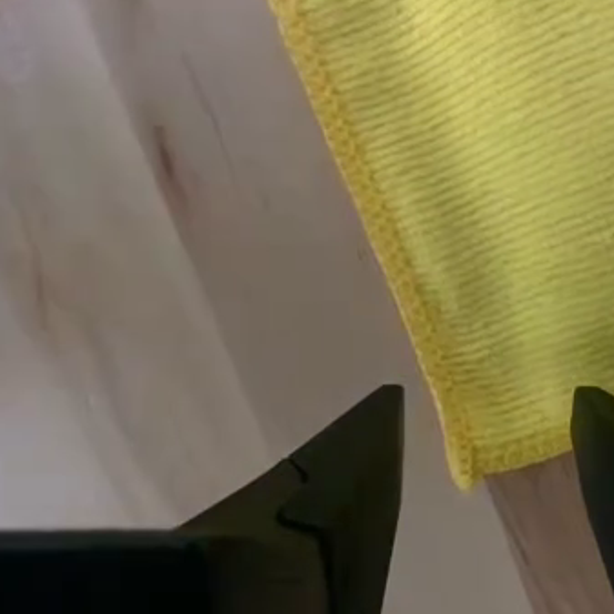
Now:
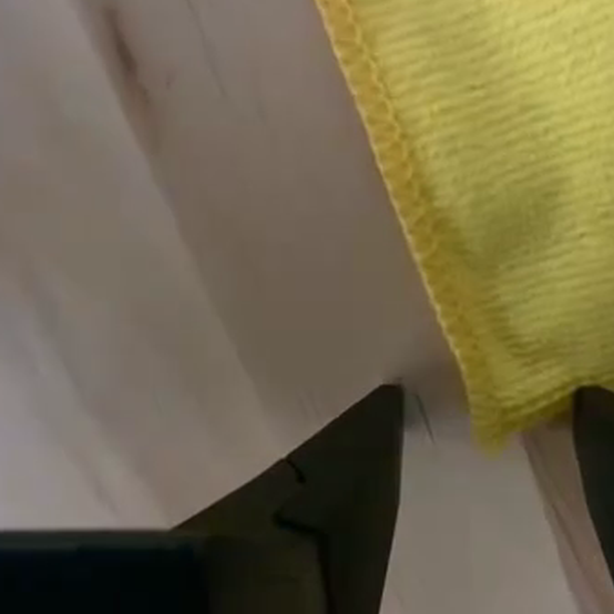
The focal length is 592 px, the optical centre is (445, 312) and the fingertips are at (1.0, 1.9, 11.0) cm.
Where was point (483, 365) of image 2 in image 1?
[457, 407]
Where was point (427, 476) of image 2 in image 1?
[408, 514]
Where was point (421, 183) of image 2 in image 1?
[404, 255]
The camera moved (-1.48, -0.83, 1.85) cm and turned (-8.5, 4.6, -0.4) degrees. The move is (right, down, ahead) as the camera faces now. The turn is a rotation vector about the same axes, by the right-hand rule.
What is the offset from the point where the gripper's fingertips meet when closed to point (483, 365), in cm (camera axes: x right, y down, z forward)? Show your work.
Match in image 1: (457, 407)
Lens distortion: small
Corrected for the turn = (457, 407) rotated by (8.5, -4.6, 0.4) degrees = (409, 318)
Shift in x = 409 - 483 = -74 px
Pixels from centre = 409 - 445 = -36 px
Depth = (focal length · move right - pixels from centre · move ahead) / shift = (592 · (-1.48) - (-36) · 1.85) / (-74) = (-876.16 - (-66.6)) / (-74) = -809.56 / (-74) = 10.9 cm
Right of the camera = (x - centre x) · depth / focal length = (483 - 445) · 10.9 / 592 = 0.7 cm
Down from the camera = (y - centre y) · depth / focal length = (365 - 312) · 10.9 / 592 = 1.0 cm
From the fingertips = (right, down, depth) - fingertips = (0.7, 1.0, 10.9) - (1.0, 1.9, 11.0) = (-0.3, -0.9, -0.1) cm
If I closed now, would that point be between the fingertips? yes
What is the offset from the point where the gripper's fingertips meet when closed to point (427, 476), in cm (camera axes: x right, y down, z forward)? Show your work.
Match in image 1: (408, 514)
Lens distortion: small
Corrected for the turn = (408, 514) rotated by (8.5, -4.6, 0.4) degrees = (361, 421)
Shift in x = 361 - 427 = -66 px
Pixels from centre = 361 - 445 = -84 px
Depth = (focal length · move right - pixels from centre · move ahead) / shift = (592 · (-1.48) - (-84) · 1.85) / (-66) = (-876.16 - (-155.4)) / (-66) = -720.76 / (-66) = 10.9 cm
Right of the camera = (x - centre x) · depth / focal length = (427 - 445) · 10.9 / 592 = -0.3 cm
Down from the camera = (y - centre y) · depth / focal length = (476 - 312) · 10.9 / 592 = 3.0 cm
From the fingertips = (right, down, depth) - fingertips = (-0.3, 3.0, 10.9) - (1.0, 1.9, 11.0) = (-1.3, 1.1, -0.1) cm
If I closed now, would that point be between the fingertips? maybe
